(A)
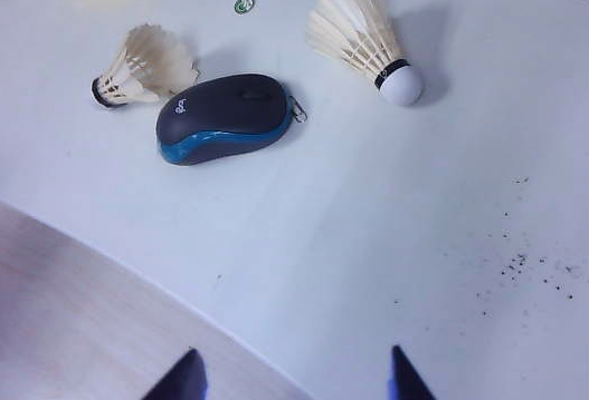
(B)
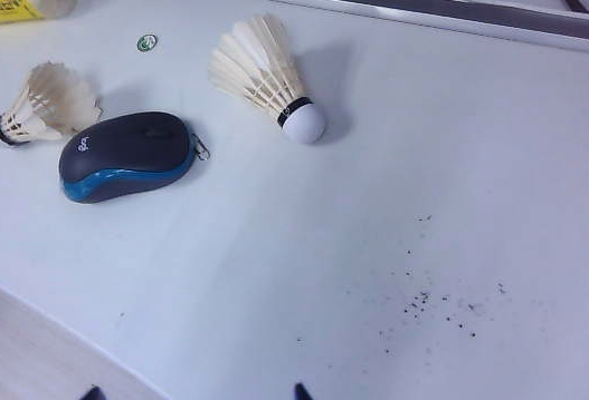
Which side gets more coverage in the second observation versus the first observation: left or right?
Right
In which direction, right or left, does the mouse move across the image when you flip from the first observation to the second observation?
Left
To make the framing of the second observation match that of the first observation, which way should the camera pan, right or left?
Left
